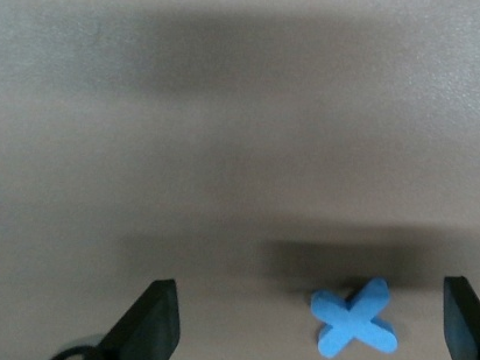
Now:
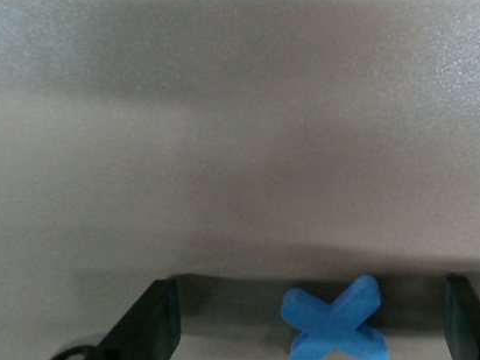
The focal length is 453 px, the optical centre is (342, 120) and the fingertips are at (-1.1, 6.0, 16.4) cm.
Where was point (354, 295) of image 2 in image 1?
[368, 295]
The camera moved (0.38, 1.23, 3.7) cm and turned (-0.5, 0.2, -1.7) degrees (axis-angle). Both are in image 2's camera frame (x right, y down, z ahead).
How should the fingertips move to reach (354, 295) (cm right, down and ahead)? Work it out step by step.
In image 1: (368, 295)
Lens distortion: small
With the camera's turn undone = (368, 295) rotated by (0.5, -0.2, 1.7) degrees = (361, 291)
Shift in x = 361 − 354 = 7 px, too small to triangulate
Depth ≈ 13.6 cm
Right of the camera = (x − centre x) × depth ÷ focal length = (354 − 342) × 13.6 ÷ 453 = 0.4 cm
Down from the camera = (y − centre y) × depth ÷ focal length = (295 − 120) × 13.6 ÷ 453 = 5.3 cm
Offset = (right, down, depth) − fingertips = (0.4, 5.3, 13.6) − (-1.1, 6.0, 16.4) = (1.5, -0.7, -2.8) cm
Between the fingers? maybe
